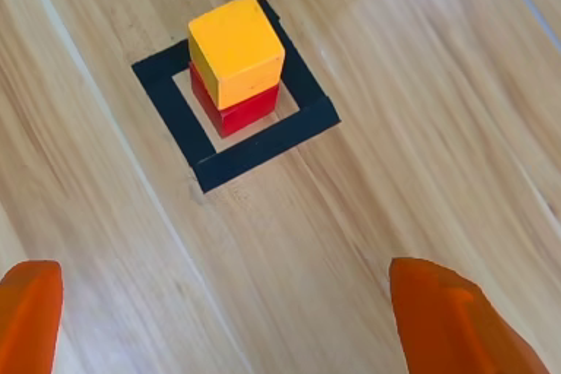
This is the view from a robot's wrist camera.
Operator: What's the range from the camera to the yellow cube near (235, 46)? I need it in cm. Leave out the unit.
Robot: 30.7
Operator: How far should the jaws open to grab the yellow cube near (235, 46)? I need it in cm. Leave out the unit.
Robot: 4.9
